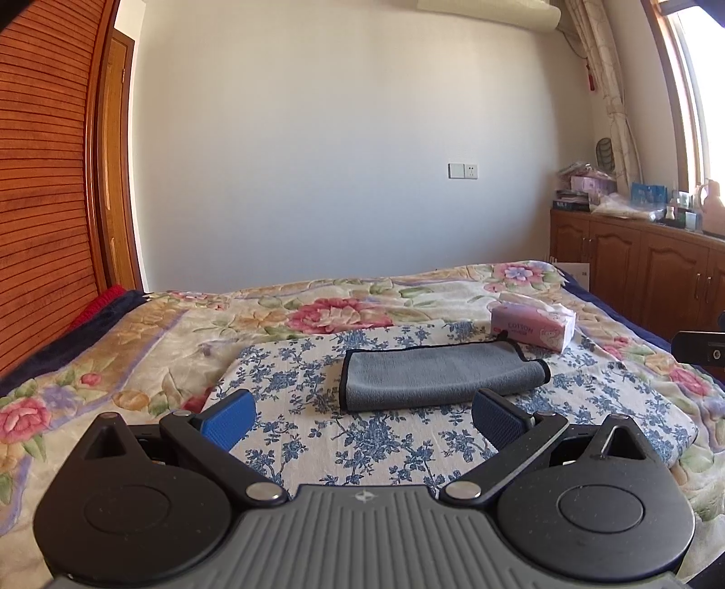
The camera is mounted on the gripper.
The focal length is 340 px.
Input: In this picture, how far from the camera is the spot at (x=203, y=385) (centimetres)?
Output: 54.9 cm.
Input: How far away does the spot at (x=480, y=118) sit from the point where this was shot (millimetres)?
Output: 1626 mm.
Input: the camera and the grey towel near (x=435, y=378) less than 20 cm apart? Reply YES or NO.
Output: NO.
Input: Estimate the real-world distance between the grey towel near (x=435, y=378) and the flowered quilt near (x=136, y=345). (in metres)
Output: 0.638 m.
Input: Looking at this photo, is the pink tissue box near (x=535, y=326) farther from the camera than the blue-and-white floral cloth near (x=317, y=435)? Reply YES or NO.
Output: YES.
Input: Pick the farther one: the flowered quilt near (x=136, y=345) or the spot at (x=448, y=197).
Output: The spot at (x=448, y=197).
